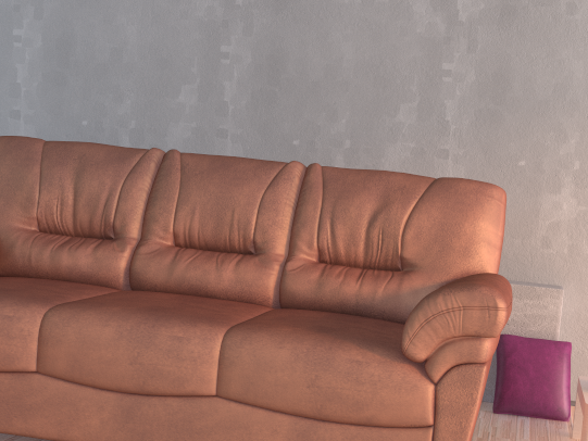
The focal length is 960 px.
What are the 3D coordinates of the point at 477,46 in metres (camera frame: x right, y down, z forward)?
(0.83, -0.79, 4.33)

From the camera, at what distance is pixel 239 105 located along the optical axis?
15.1 ft

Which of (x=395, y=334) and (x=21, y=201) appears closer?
(x=395, y=334)

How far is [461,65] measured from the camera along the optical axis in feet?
14.3

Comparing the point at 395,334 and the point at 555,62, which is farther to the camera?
the point at 555,62

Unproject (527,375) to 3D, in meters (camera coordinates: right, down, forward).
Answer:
(0.98, 0.65, 3.97)

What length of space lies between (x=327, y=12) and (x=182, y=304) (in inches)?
74.2

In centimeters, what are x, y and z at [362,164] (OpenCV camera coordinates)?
(32, -26, 447)

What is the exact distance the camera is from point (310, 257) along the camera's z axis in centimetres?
346

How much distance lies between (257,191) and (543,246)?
4.82ft

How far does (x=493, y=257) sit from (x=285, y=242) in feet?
2.46

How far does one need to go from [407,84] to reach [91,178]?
1.53 m

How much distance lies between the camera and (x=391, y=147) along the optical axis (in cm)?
443

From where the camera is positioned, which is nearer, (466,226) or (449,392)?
(449,392)

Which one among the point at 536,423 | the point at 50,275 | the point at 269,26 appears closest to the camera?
the point at 50,275

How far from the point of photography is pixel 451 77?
172 inches

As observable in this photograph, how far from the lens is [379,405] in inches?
105

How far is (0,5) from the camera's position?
488 centimetres

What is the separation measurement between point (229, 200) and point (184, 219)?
18 centimetres

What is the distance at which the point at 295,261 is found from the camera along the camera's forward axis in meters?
3.43

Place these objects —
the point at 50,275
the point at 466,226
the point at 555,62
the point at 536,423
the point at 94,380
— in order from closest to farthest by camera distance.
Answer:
the point at 94,380 < the point at 466,226 < the point at 50,275 < the point at 536,423 < the point at 555,62

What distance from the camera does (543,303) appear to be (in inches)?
162

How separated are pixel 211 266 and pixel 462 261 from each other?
88 cm
